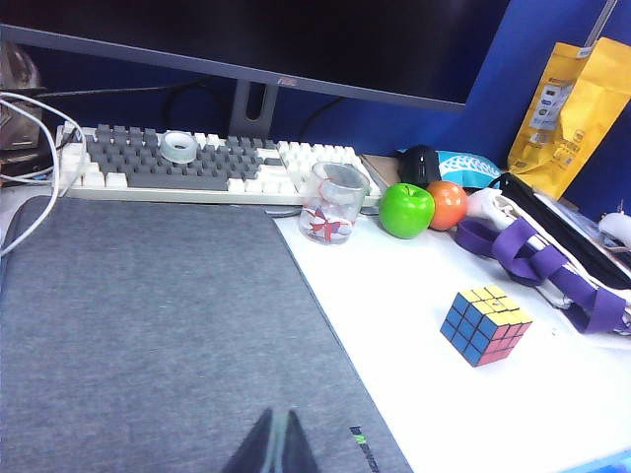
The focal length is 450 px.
What's the distance between the spot at pixel (88,450) and the cube seen at (484,324)? [inches] Use a full sentence.
The 3D distance between the spot at pixel (88,450) and the cube seen at (484,324) comes to 14.0in.
Given the spot at pixel (366,245) and the cube seen at (484,324), return the one closer to the camera. Use a full sentence.
Between the spot at pixel (366,245) and the cube seen at (484,324), the one closer to the camera is the cube seen at (484,324).
How far from the camera would you say the spot at pixel (341,151) is? [inches] Use a full sentence.
The estimated depth of the spot at pixel (341,151) from the camera is 29.1in.
